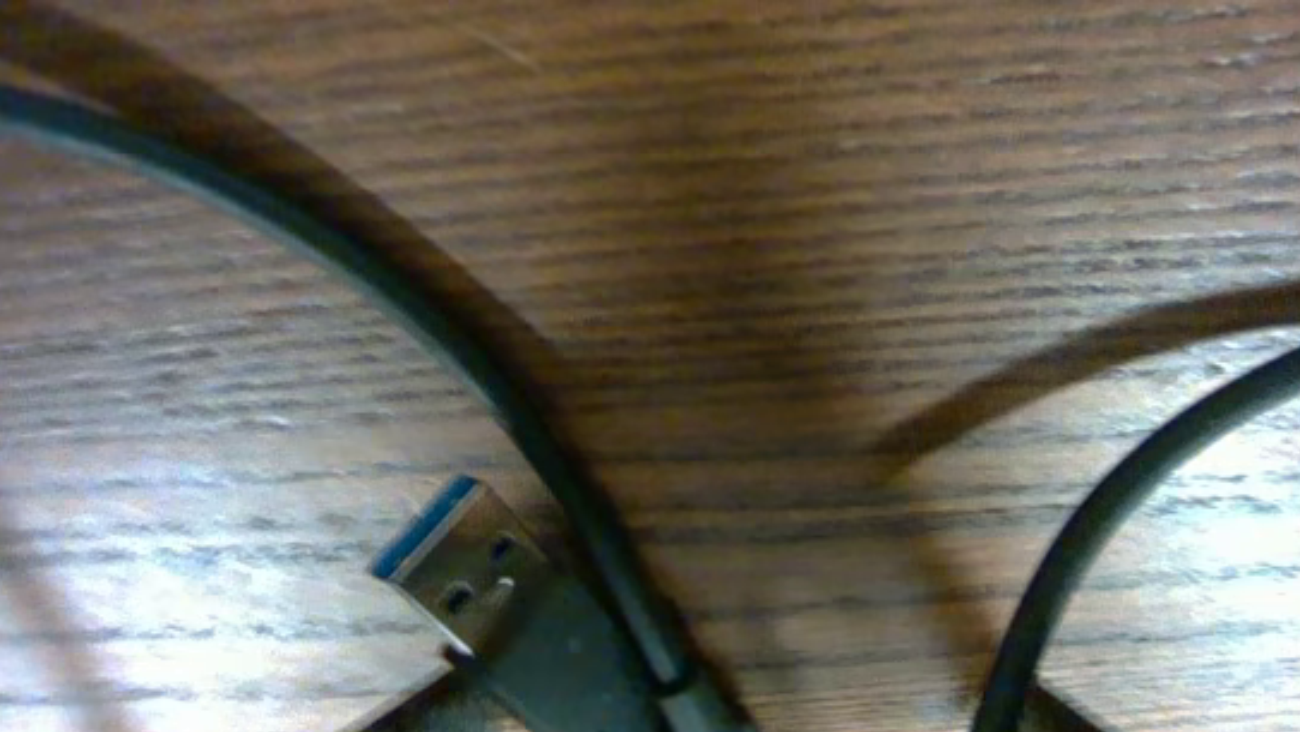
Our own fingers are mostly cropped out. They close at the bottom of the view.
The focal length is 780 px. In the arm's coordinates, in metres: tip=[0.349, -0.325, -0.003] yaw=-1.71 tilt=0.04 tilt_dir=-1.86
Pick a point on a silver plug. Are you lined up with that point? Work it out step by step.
Silver plug: at (461, 558)
Spot straight below the gripper: (748, 690)
Error right in the image ≈ -0.030 m
Error up in the image ≈ 0.025 m
Image right, in the arm's axes = (cos(yaw), sin(yaw)) = (cos(-1.71), sin(-1.71)) = (-0.139, -0.990)
Image up, in the arm's axes = (-sin(yaw), cos(yaw)) = (0.990, -0.139)
Move = error right × image right + error up × image up = -0.030 × (-0.139, -0.990) + 0.025 × (0.990, -0.139) = (0.029, 0.026) m
New position = tip + move = (0.349, -0.325) + (0.029, 0.026) = (0.378, -0.299) m
Length of the move = √(0.029² + 0.026²) = 0.039 m
Lined up (within 0.02 m)? 0.039 ≥ 0.02, so no
